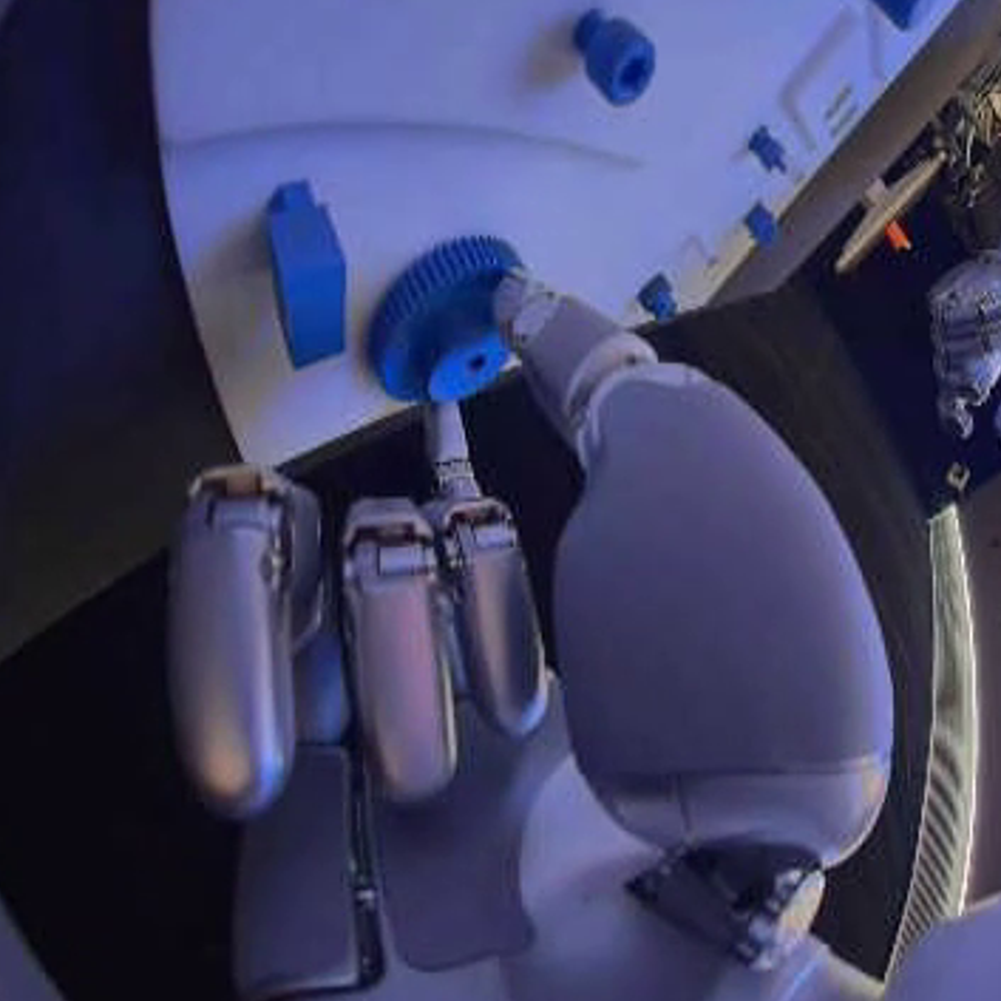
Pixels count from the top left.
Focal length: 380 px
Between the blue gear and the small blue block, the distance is 2 in.
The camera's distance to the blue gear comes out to 4 in.
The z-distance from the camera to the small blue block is 2 in.
